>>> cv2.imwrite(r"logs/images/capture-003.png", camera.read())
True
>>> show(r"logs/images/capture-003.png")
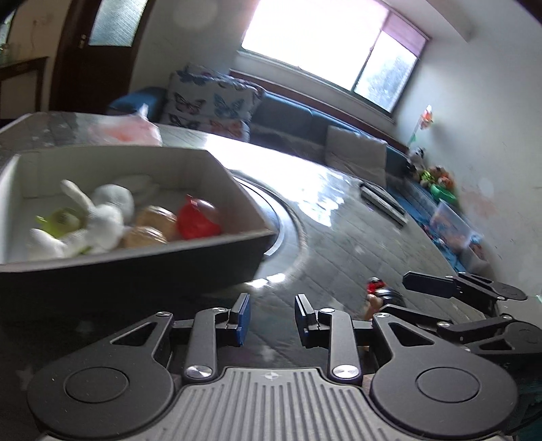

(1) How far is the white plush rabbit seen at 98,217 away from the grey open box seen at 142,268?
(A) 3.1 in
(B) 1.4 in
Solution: A
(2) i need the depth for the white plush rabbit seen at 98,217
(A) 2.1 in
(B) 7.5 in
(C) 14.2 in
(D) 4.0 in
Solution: B
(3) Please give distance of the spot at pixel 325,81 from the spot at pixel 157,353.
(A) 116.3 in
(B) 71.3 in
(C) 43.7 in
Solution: A
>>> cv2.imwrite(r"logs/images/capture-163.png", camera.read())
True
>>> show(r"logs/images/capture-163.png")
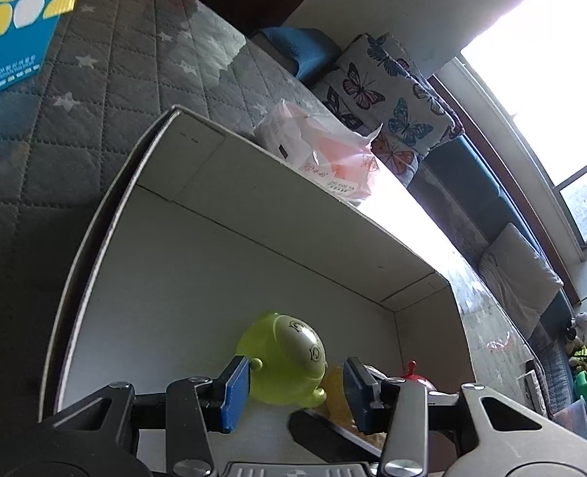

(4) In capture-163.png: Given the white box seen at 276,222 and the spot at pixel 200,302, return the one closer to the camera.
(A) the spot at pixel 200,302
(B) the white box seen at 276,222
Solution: A
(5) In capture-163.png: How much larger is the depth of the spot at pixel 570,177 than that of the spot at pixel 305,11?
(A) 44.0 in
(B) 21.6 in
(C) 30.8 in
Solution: B
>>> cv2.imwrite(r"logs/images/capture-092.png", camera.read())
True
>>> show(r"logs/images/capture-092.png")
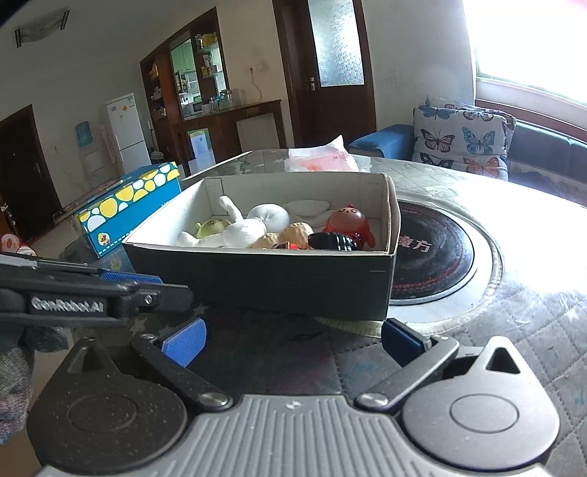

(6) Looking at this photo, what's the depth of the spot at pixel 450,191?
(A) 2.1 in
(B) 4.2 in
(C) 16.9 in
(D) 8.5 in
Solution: C
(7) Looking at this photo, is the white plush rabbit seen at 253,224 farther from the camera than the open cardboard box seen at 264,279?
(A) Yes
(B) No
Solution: A
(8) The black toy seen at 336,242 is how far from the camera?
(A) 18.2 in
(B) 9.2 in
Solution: B
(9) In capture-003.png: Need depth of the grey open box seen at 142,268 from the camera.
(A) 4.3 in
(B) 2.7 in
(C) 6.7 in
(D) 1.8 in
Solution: C
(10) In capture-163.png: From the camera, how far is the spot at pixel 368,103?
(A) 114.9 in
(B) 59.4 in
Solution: B
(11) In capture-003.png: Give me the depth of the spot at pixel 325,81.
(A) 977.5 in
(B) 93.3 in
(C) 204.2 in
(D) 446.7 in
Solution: B
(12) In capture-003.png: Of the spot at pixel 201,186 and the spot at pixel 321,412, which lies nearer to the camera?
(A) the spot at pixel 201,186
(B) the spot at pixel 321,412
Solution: B
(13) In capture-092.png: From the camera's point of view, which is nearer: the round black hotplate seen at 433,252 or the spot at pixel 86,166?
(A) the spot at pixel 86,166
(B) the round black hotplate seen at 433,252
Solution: B
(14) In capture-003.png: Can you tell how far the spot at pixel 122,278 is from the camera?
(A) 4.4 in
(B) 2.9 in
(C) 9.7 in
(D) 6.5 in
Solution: D
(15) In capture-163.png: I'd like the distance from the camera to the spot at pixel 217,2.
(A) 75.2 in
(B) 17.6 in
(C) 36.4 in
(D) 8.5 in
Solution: A
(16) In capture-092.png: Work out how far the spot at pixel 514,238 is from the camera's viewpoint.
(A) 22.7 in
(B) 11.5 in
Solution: B
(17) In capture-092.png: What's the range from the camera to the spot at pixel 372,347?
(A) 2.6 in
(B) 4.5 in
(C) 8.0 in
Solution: C
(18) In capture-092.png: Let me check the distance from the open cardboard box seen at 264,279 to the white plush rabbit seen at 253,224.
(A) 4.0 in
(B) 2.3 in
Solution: A
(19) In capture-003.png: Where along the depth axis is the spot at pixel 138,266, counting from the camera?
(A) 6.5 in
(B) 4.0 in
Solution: A
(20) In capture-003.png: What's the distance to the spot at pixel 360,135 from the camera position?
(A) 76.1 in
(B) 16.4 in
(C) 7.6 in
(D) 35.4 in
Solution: A
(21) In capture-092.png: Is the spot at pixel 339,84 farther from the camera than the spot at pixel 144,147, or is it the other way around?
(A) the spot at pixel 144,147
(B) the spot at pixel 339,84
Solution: A
